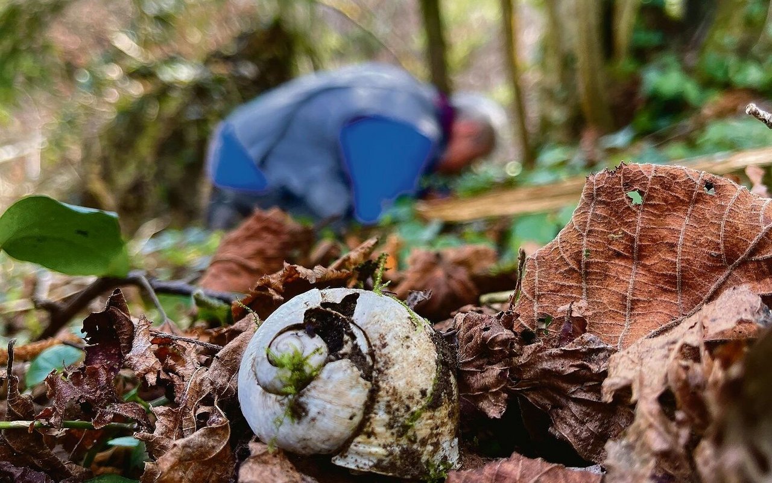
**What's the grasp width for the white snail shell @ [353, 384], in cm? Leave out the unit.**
4

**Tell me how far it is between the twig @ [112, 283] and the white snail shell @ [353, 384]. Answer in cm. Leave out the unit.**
11

